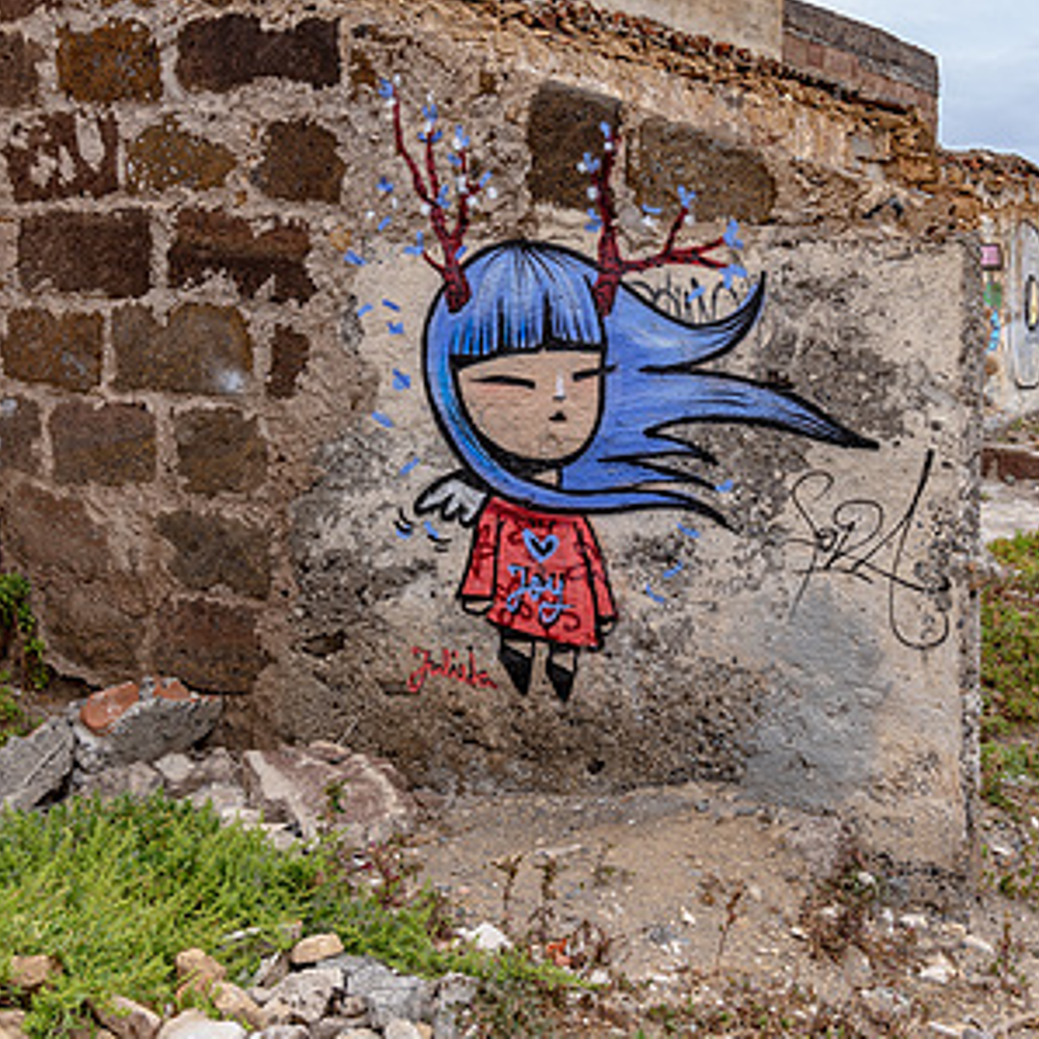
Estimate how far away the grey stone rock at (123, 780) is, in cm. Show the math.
Edges: (76, 792), (160, 777)
Physical span ≈ 22.1 cm
Span in the image = √((160 − 76)² + (792 − 777)²) = 85 px
Focal length ≈ 1190 px
Distance from the camera = focal length × physical span ÷ span in the image = 1190 × 22.1 ÷ 85 = 309.4 cm
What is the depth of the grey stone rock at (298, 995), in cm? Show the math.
Edges: (270, 990), (340, 990)
Physical span ≈ 13.0 cm
Span in the image = 340 − 270 = 70 px
Distance from the camera = focal length × physical span ÷ span in the image = 1190 × 13.0 ÷ 70 = 221.0 cm
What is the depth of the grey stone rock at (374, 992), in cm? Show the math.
Edges: (329, 964), (431, 1004)
Physical span ≈ 20.5 cm
Span in the image = √((431 − 329)² + (1004 − 964)²) = 110 px
Distance from the camera = focal length × physical span ÷ span in the image = 1190 × 20.5 ÷ 110 = 221.8 cm
